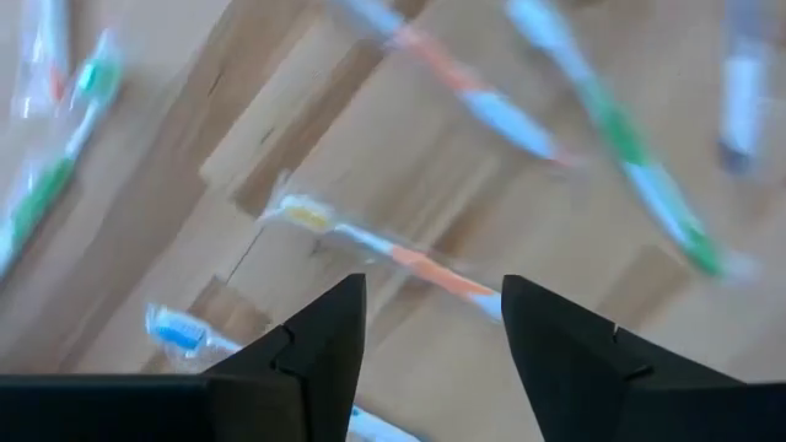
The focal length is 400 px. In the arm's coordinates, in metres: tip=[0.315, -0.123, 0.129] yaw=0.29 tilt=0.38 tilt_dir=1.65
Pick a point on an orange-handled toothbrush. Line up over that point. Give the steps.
Orange-handled toothbrush: pixel (405, 257)
Spot straight below the gripper: (395, 260)
Offset right in the picture ≈ 0.006 m
Offset up in the picture ≈ 0.001 m
Picture right, in the arm's axes = (cos(yaw), sin(yaw)) = (cos(0.29), sin(0.29)) = (0.958, 0.286)
Picture up, in the arm's axes = (-sin(yaw), cos(yaw)) = (-0.286, 0.958)
Move = offset right × picture right + offset up × picture up = 0.006 × (0.958, 0.286) + 0.001 × (-0.286, 0.958) = (0.005, 0.003) m
New position = tip + move = (0.315, -0.123) + (0.005, 0.003) = (0.320, -0.120) m
Length of the move = √(0.005² + 0.003²) = 0.006 m
Lined up to begin with (within 0.02 m)? 0.006 < 0.02, so yes
